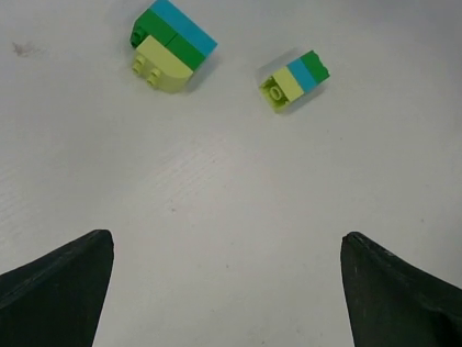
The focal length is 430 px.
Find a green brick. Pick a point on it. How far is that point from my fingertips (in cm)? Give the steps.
Where the fingertips would meet: at (223, 240), depth ~ 14.9 cm
Green brick: at (311, 60), depth ~ 41.5 cm
Forward = object depth - fingertip depth = 41.5 - 14.9 = 26.6 cm
Right of the fingertips ~ 7.5 cm
Down from the fingertips ~ -14.3 cm
Distance = sqrt(forward**2 + right**2 + down**2) = sqrt(26.6**2 + 7.5**2 + (-14.3)**2) = 31.1 cm
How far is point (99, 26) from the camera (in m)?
0.373
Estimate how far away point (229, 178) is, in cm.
39.1
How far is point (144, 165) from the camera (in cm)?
36.4
